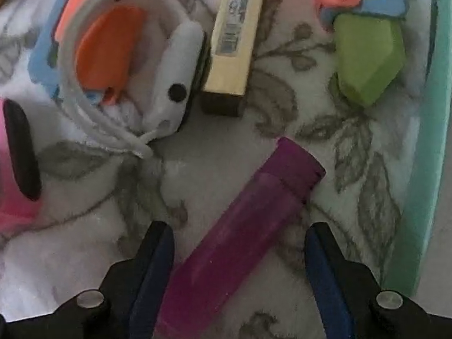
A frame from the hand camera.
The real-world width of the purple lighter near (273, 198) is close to 0.019 m.
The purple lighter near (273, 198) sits 0.118 m from the camera.
